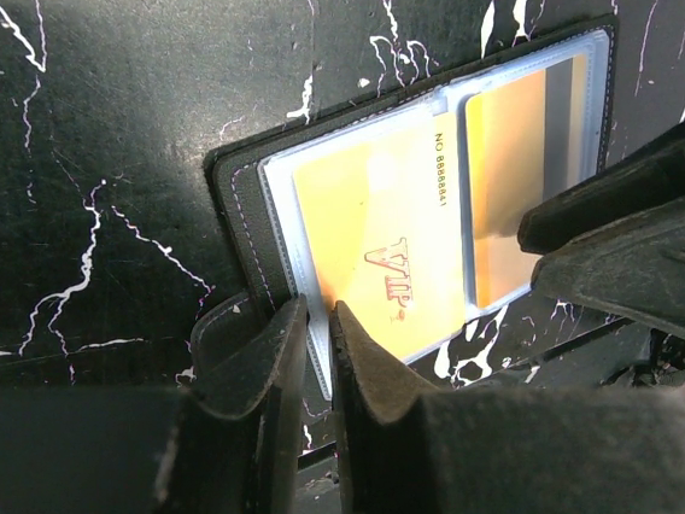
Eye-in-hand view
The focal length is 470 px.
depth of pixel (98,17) Roughly 0.096 metres.
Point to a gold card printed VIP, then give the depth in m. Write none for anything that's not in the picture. (391,235), 0.154 metres
